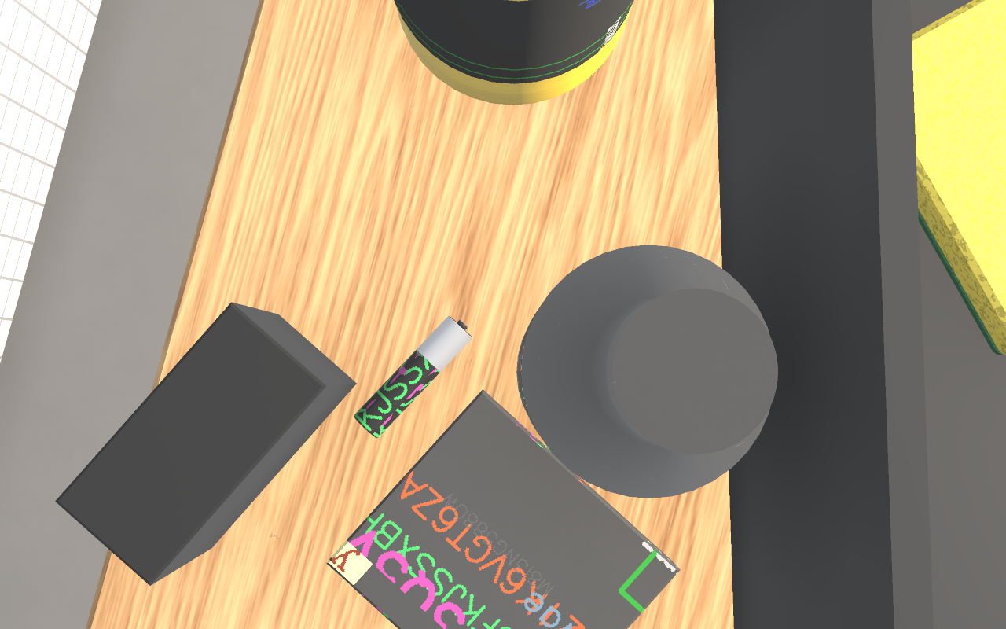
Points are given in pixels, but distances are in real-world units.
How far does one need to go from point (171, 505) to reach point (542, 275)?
0.152m

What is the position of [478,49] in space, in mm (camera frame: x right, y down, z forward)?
(-7, -72, 448)

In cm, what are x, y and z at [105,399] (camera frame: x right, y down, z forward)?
(-32.6, 6.9, 136.1)

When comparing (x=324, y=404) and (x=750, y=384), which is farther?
(x=324, y=404)

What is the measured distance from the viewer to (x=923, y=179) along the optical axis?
503 millimetres

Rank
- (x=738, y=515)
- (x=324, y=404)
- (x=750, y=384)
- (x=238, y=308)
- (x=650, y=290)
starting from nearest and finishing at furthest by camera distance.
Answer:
(x=750, y=384) < (x=650, y=290) < (x=238, y=308) < (x=324, y=404) < (x=738, y=515)

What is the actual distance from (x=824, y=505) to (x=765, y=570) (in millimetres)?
93

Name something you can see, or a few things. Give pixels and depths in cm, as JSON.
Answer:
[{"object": "bottle", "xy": [648, 371], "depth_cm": 30.0}]

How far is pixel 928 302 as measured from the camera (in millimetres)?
529

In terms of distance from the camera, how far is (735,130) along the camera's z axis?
0.495m

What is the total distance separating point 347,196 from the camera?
1.747 ft

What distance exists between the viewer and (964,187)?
501 millimetres

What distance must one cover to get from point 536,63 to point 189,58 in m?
0.956

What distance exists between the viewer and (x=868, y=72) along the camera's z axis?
317 mm

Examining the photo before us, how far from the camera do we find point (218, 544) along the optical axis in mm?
529

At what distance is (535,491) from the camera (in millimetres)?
504

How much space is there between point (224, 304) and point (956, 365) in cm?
23.4

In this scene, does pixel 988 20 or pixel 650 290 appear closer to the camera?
pixel 650 290
